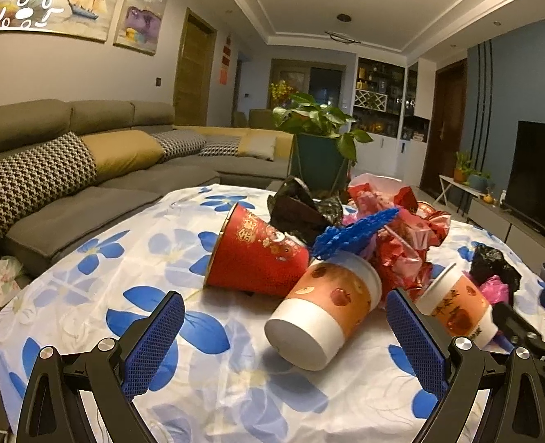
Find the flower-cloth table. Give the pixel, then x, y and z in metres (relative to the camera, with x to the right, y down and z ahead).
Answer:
[227,396], at (-0.032, 0.116, 0.134)

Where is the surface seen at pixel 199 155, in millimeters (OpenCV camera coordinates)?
(-645, -586, 2089)

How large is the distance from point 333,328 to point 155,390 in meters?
0.131

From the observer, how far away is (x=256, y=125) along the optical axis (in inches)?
115.37

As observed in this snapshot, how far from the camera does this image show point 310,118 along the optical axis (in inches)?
23.79

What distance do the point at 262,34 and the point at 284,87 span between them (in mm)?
1546

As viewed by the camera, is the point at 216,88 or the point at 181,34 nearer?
the point at 181,34

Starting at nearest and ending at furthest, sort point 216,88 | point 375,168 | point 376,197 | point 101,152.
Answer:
point 376,197, point 101,152, point 216,88, point 375,168

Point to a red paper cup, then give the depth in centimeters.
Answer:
(255, 250), 21.5 centimeters

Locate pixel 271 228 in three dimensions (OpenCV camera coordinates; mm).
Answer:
(-1, 6, 234)

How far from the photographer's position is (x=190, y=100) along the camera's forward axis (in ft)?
9.684

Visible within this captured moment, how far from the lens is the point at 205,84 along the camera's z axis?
3.129 metres

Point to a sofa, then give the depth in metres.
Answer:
(97, 207), 0.773 metres

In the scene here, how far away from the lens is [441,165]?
3.303m

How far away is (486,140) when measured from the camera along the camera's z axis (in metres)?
2.034

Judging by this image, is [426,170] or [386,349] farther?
[426,170]

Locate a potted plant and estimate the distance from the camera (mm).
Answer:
[320,144], 637 mm

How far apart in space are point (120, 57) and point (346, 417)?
241.5 centimetres

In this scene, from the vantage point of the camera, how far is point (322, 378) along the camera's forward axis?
0.153 meters

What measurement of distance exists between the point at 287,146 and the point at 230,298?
210.0 cm

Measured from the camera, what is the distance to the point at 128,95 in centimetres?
174.3
